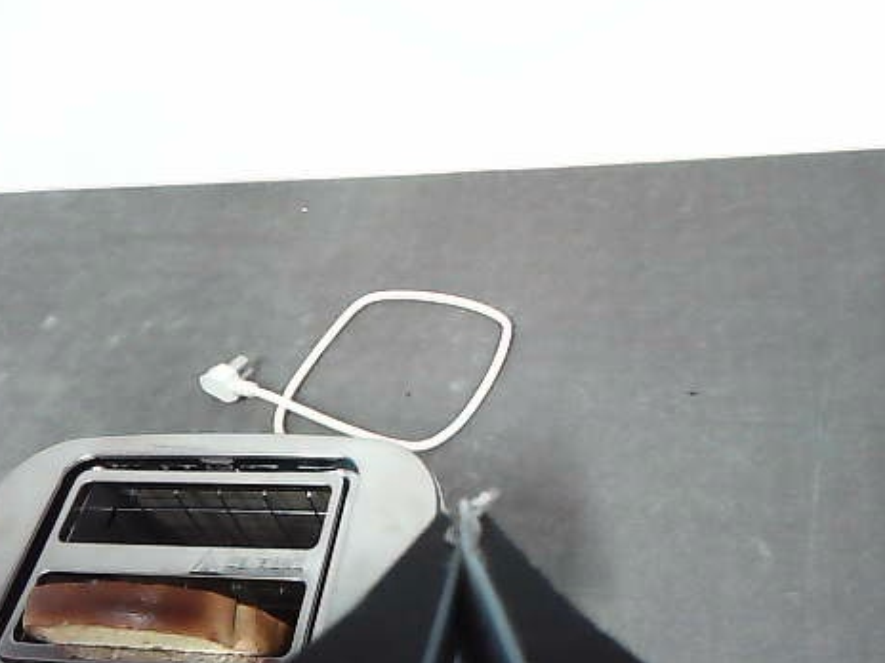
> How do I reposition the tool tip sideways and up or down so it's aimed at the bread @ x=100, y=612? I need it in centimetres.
Left 15.7 centimetres, down 15.6 centimetres
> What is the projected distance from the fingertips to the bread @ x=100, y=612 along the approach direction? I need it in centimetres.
About 18.4 centimetres
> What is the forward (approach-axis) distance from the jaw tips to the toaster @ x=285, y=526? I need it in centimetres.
About 29.2 centimetres
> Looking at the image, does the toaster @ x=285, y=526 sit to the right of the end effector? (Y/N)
N
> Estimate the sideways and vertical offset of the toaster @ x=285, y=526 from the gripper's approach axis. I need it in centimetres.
Left 10.4 centimetres, down 18.2 centimetres
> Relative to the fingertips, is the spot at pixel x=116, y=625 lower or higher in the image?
Lower
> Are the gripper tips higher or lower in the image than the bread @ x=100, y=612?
Higher
